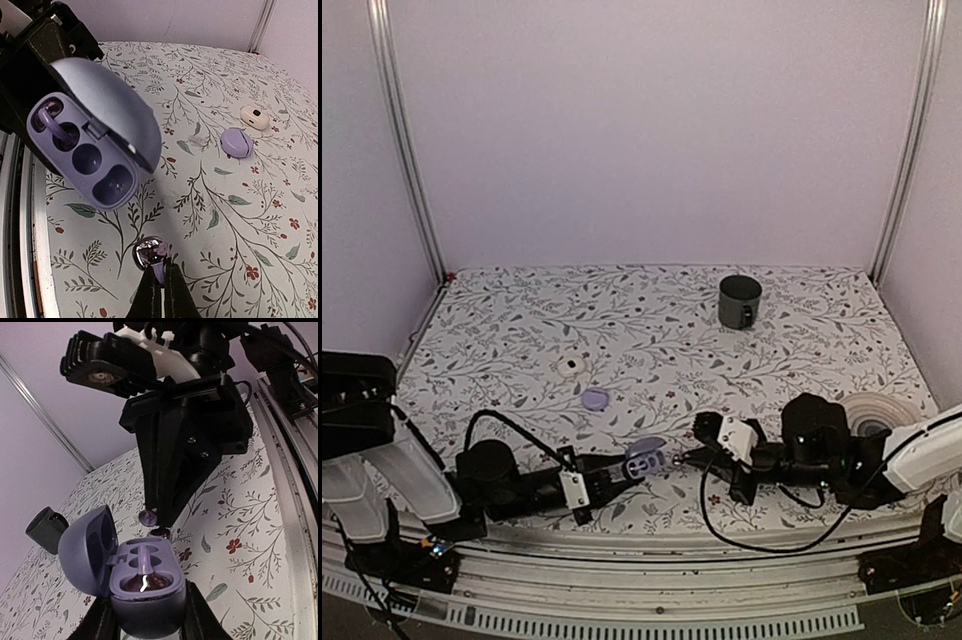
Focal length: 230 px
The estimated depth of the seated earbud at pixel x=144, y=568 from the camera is 77 mm.
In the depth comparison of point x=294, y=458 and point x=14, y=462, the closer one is point x=294, y=458.
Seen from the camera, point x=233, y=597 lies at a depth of 184 mm.
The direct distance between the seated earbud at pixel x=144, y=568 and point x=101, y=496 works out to 542 mm.
